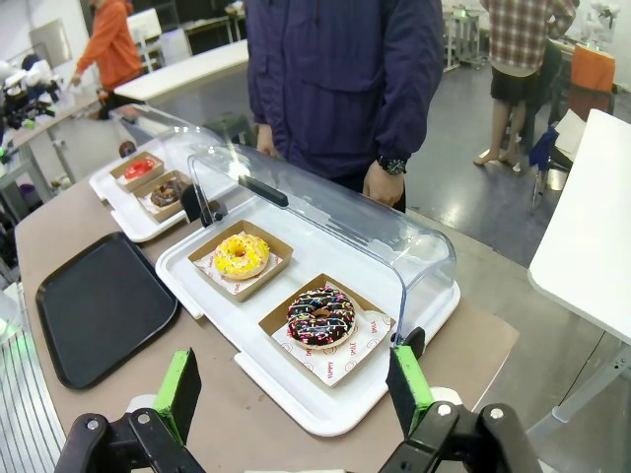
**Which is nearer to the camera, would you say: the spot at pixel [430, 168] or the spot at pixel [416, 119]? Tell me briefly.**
Should be the spot at pixel [416, 119].

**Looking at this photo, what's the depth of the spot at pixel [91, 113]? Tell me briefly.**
It's roughly 414.9 centimetres from the lens.

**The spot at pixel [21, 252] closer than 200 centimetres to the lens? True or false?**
true

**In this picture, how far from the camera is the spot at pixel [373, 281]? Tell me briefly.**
Roughly 56.1 centimetres.

